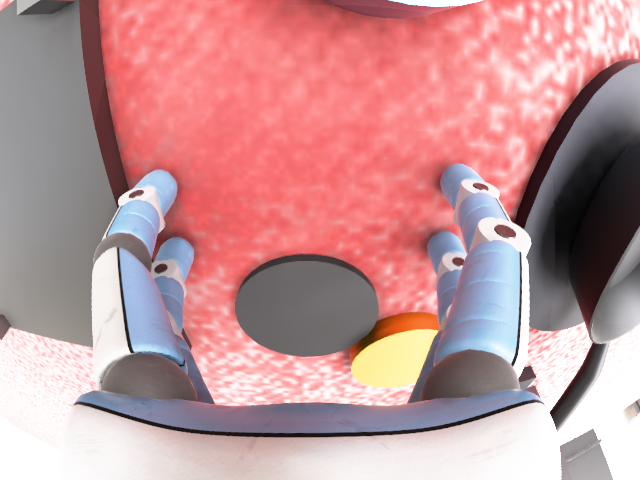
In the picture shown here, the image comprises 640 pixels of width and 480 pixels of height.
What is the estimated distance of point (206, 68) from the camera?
0.10 m

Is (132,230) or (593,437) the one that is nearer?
(132,230)

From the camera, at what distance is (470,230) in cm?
8.7

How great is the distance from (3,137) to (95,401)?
16.7 cm

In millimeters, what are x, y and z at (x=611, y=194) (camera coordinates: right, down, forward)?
(158, -25, 107)

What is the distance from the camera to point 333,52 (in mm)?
100

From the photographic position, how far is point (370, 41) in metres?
0.10

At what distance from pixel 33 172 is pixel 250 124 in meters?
0.12

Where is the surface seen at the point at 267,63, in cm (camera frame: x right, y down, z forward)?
(-2.0, -6.9, 10.2)

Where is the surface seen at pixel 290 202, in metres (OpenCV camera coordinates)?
(-0.014, -0.017, 0.137)

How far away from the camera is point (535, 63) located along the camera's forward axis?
0.318 feet

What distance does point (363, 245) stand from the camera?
0.15 m

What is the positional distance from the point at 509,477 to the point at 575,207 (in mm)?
171

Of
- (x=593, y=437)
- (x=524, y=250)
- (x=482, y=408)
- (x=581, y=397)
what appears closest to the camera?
(x=482, y=408)

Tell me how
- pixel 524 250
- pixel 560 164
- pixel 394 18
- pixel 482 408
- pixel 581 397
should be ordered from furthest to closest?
pixel 581 397 > pixel 560 164 > pixel 394 18 > pixel 524 250 > pixel 482 408

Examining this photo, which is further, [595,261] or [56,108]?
[595,261]

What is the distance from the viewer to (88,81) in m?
0.09

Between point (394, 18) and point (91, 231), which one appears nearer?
point (394, 18)

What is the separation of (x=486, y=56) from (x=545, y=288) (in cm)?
15.6

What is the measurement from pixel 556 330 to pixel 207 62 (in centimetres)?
31.1

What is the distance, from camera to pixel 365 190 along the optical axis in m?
0.14

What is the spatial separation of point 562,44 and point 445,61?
0.230ft

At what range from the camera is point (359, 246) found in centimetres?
15.3
